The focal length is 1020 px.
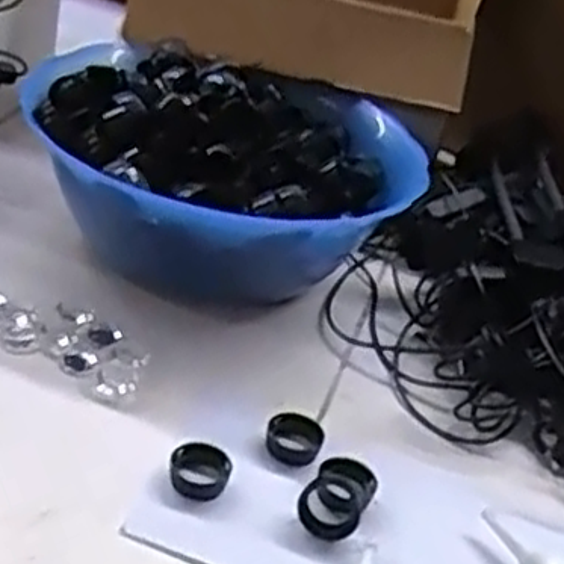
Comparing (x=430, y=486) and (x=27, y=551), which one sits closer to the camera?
(x=27, y=551)

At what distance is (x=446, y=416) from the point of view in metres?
0.564

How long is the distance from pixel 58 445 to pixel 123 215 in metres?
0.141

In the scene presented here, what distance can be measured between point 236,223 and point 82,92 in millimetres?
145

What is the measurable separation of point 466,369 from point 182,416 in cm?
16.1

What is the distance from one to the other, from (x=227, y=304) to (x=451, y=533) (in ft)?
0.639

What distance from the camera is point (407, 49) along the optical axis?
76.7cm

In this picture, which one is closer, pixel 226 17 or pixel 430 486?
pixel 430 486

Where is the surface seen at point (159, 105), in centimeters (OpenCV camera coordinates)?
(-7.0, -10.1, 58.3)

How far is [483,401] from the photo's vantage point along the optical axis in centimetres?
55.8

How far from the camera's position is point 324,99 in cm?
70.5

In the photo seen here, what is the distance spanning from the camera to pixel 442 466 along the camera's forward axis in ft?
1.753

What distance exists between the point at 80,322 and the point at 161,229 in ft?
0.222

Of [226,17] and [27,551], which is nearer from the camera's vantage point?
[27,551]

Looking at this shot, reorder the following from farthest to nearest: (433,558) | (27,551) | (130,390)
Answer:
(130,390), (433,558), (27,551)

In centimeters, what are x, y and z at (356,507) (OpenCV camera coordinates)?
(3.5, 10.6, 48.1)

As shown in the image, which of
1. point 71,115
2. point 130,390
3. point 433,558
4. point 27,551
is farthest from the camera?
point 71,115

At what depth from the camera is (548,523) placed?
0.511 m

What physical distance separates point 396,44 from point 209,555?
0.448m

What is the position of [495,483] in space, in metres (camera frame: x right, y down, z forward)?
(0.111, 0.105, 0.536)

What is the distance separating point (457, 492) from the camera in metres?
0.517

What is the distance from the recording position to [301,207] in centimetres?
55.1

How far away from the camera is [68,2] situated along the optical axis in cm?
102.3
